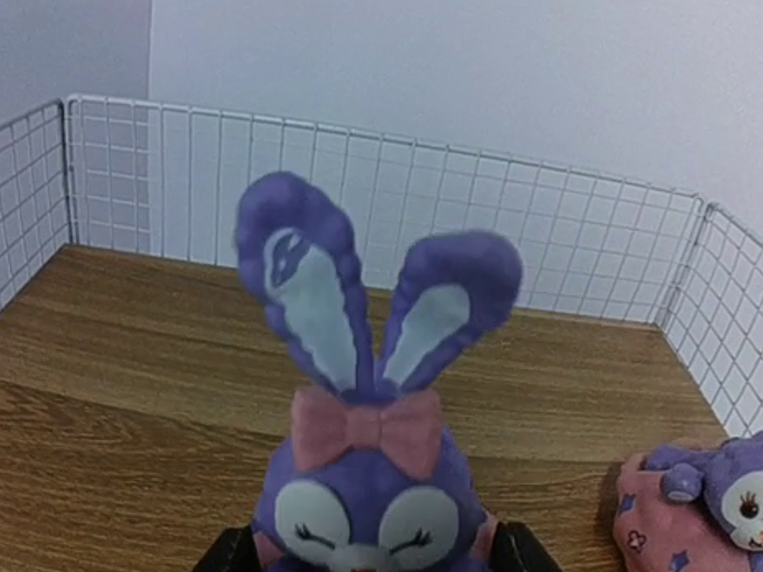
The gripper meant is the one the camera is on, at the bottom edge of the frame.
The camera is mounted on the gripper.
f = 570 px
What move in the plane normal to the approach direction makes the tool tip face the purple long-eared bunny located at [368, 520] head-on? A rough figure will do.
The planar move that aligns the end effector with the purple long-eared bunny located at [368, 520] is 0 cm to the left and 2 cm up.
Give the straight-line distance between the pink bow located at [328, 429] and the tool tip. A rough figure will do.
The pink bow located at [328, 429] is located 3 cm from the end effector's fingertips.
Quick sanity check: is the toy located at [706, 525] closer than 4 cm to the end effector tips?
No.
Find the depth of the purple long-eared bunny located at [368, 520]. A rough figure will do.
The range from the camera to the purple long-eared bunny located at [368, 520] is 8 cm.
